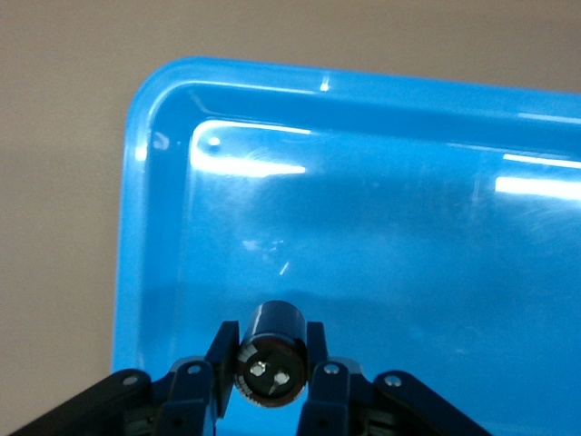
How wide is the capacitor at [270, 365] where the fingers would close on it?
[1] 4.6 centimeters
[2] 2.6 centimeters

2

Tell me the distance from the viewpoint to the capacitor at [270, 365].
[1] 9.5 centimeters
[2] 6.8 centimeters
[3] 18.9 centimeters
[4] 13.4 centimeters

4

